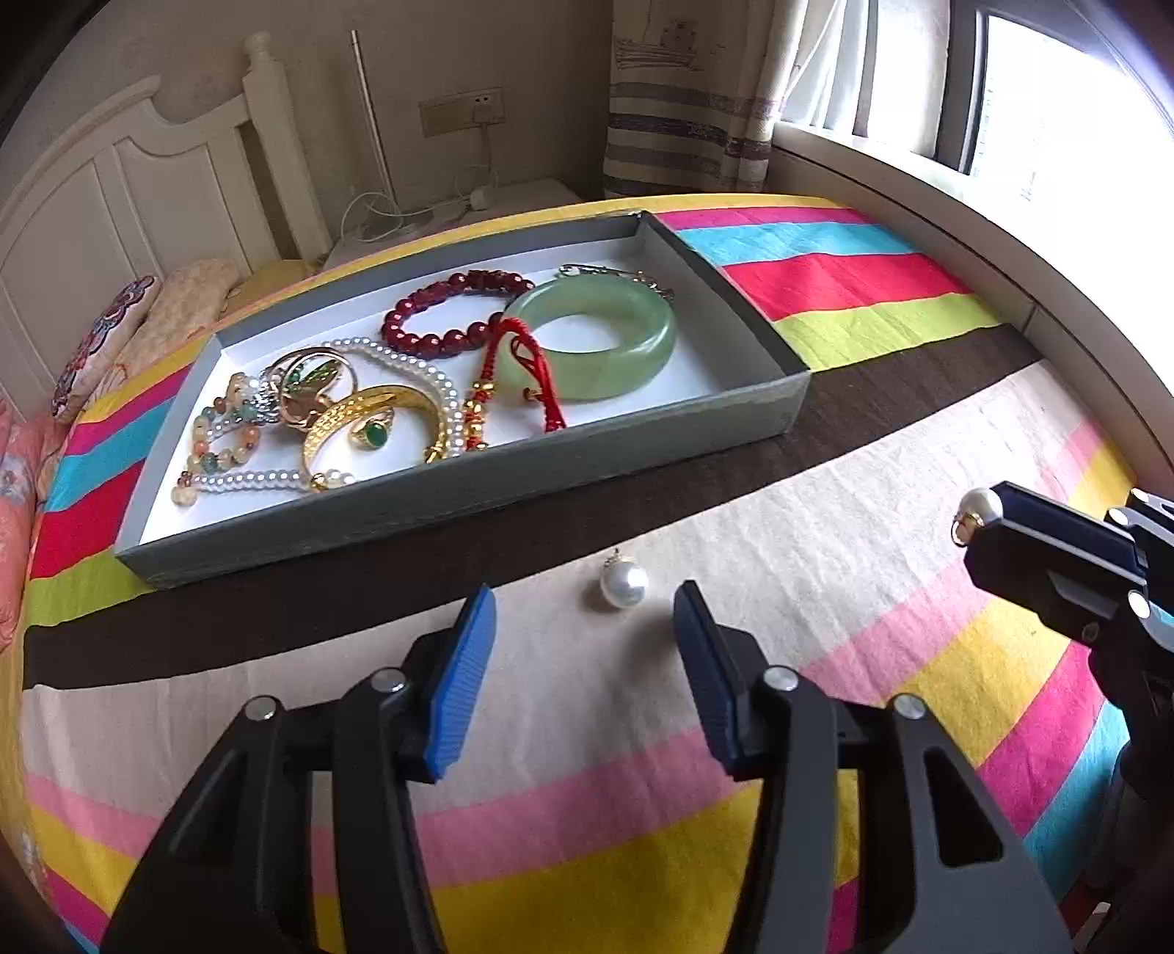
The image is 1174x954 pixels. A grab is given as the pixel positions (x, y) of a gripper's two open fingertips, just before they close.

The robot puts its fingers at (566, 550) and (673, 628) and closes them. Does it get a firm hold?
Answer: Yes

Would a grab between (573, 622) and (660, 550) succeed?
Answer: Yes

